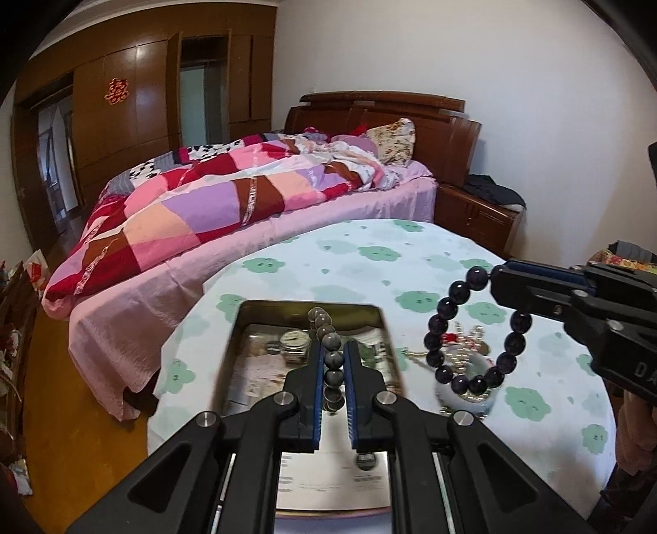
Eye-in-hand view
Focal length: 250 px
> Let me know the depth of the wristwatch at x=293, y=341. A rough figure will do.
10 inches
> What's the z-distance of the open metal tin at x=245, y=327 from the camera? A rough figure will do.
10 inches
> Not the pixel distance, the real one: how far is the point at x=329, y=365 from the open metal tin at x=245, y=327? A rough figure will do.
7 inches
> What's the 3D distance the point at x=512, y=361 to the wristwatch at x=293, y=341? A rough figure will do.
8 inches
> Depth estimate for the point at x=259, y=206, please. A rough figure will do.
32 inches
